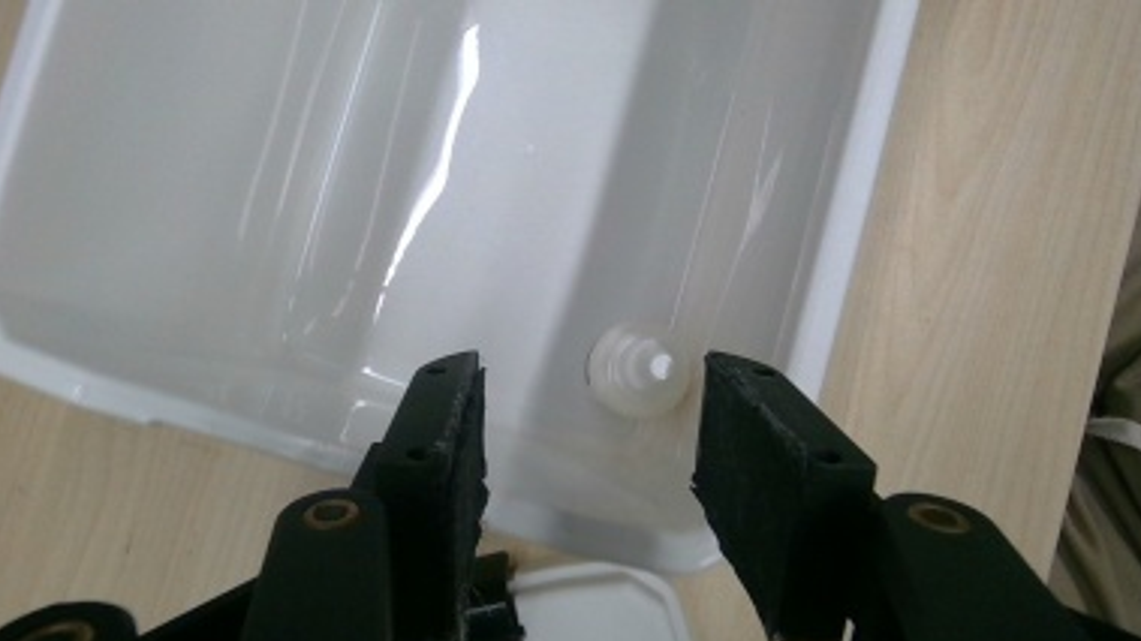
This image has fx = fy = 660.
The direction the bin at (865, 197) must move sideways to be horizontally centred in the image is left.
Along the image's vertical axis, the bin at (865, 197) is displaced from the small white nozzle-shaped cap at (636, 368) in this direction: up.
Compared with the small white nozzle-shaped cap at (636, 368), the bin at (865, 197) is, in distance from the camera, closer.
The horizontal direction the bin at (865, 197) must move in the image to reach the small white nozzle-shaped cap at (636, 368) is left.
